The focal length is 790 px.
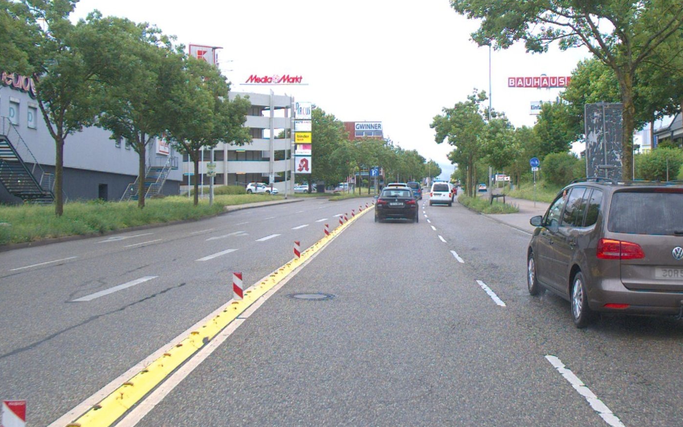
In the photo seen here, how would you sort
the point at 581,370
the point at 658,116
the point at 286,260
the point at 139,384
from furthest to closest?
the point at 658,116, the point at 286,260, the point at 581,370, the point at 139,384

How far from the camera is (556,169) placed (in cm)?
7325

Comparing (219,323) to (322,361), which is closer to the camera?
(322,361)

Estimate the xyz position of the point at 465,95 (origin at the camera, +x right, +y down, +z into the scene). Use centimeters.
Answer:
(1182, -1069, 7470)

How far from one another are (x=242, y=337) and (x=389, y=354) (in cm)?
160

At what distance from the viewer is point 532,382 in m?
6.26

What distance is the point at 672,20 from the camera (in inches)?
833

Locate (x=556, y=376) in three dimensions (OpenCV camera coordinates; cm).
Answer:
(175, 126, 639)

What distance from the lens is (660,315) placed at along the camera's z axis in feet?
24.4

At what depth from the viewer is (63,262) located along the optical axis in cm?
1818

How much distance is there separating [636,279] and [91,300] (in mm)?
7408

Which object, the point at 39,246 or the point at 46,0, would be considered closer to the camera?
the point at 39,246

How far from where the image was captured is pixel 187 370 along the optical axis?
22.1 feet

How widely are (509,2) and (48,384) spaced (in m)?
14.7

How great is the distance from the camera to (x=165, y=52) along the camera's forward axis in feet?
122

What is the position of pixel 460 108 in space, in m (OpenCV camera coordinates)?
(11.26, -9.43, 74.06)

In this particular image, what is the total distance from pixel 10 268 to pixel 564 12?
1316 centimetres

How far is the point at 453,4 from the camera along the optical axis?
65.8ft

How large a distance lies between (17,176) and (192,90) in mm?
21353

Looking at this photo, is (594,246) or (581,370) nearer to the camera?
(581,370)

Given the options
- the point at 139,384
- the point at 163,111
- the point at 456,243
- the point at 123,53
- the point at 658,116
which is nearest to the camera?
the point at 139,384

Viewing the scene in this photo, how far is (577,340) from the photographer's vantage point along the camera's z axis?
8.00m

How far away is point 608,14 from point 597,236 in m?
9.64
